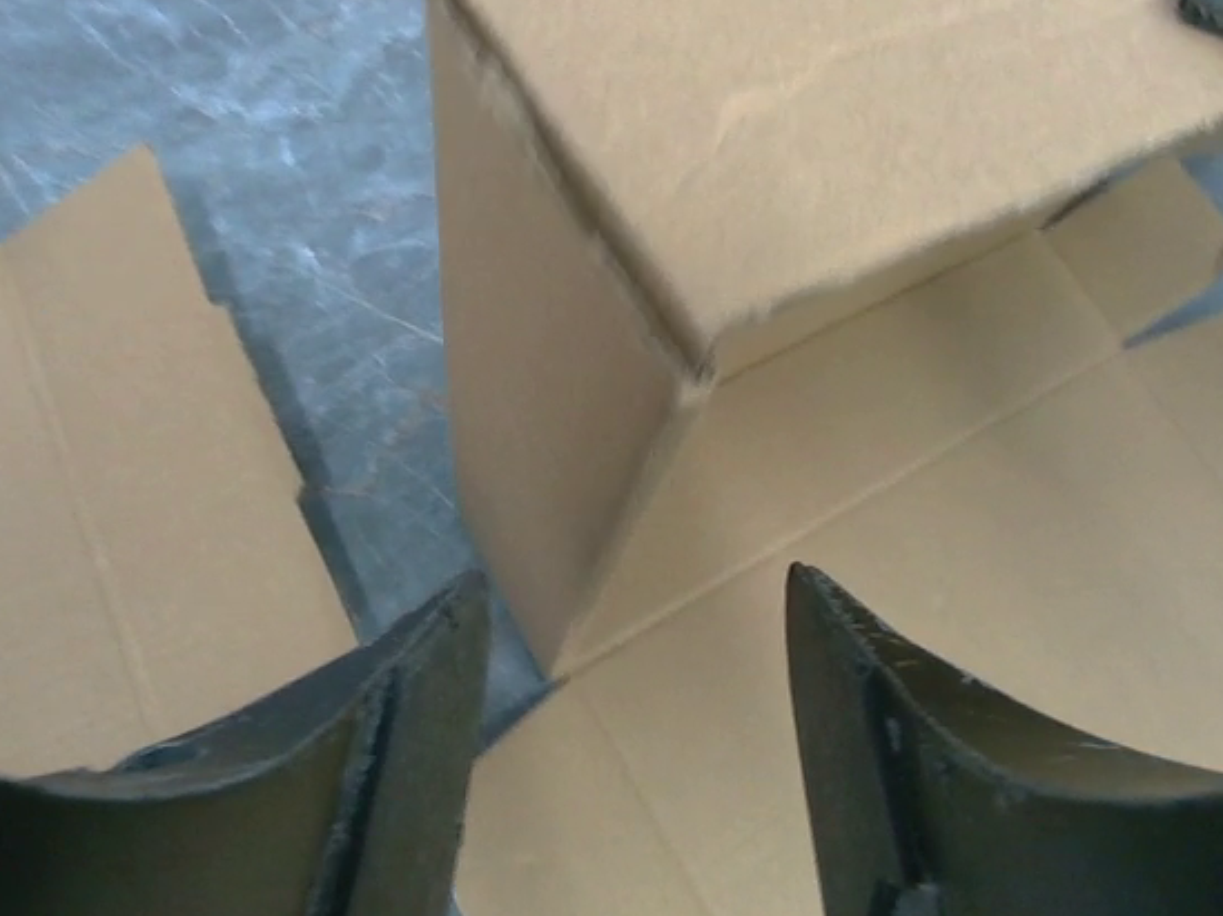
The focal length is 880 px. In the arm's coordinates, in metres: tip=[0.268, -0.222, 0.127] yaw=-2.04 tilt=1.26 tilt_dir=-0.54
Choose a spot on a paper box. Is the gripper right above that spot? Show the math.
Paper box: pixel (800, 277)
Going straight down, the gripper lands at: (562, 694)
Gap right in the image ≈ 0.004 m
Gap up in the image ≈ 0.016 m
Image right, in the arm's axes = (cos(yaw), sin(yaw)) = (cos(-2.04), sin(-2.04)) = (-0.452, -0.892)
Image up, in the arm's axes = (-sin(yaw), cos(yaw)) = (0.892, -0.452)
Move = gap right × image right + gap up × image up = 0.004 × (-0.452, -0.892) + 0.016 × (0.892, -0.452) = (0.012, -0.011) m
Target = tip + move = (0.268, -0.222) + (0.012, -0.011) = (0.280, -0.233) m
Distance to move = √(0.012² + (-0.011)²) = 0.016 m
Lined up (within 0.02 m)? 0.016 < 0.02, so yes
